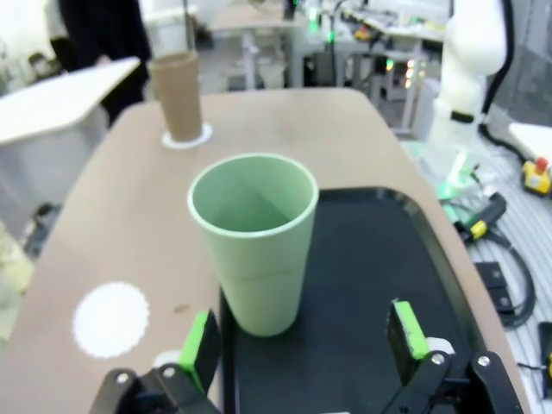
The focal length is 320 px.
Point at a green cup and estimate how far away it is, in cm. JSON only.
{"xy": [255, 241], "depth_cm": 18.0}
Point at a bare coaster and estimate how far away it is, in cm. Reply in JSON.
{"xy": [110, 319], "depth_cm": 30.2}
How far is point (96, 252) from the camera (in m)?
0.374
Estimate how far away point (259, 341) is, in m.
0.286
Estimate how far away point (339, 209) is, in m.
0.413
